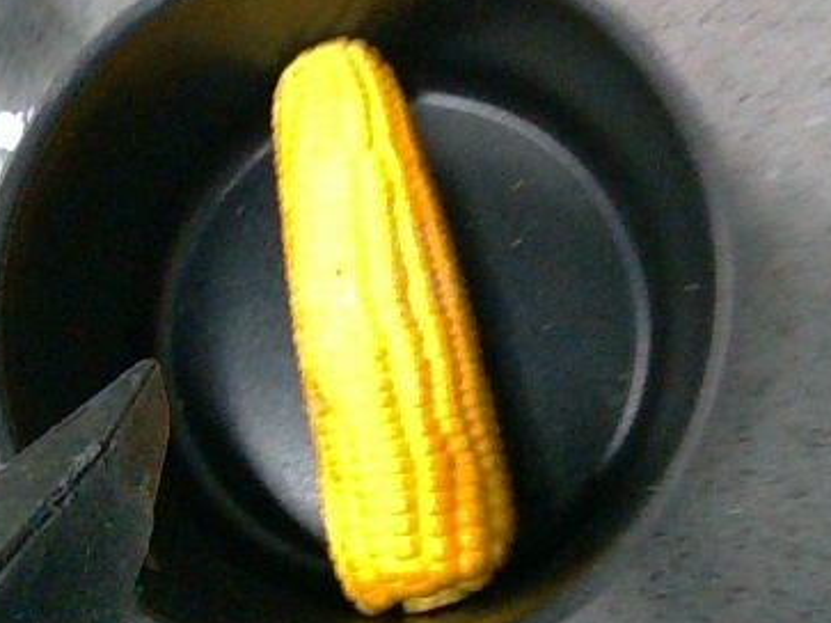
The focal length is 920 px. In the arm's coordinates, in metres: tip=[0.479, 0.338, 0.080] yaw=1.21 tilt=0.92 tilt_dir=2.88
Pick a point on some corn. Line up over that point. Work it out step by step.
Corn: at (404, 422)
Going straight down, the gripper lands at: (545, 485)
Error right in the image ~ -0.032 m
Error up in the image ~ 0.011 m
Image right, in the arm's axes = (cos(yaw), sin(yaw)) = (cos(1.21), sin(1.21)) = (0.353, 0.936)
Image up, in the arm's axes = (-sin(yaw), cos(yaw)) = (-0.936, 0.353)
Move = error right * image right + error up * image up = -0.032 * (0.353, 0.936) + 0.011 * (-0.936, 0.353) = (-0.022, -0.026) m
New position = tip + move = (0.479, 0.338) + (-0.022, -0.026) = (0.457, 0.312) m
Length of the move = sqrt((-0.022)**2 + (-0.026)**2) = 0.034 m
Lined up before the move (within 0.02 m)? 0.034 >= 0.02, so no
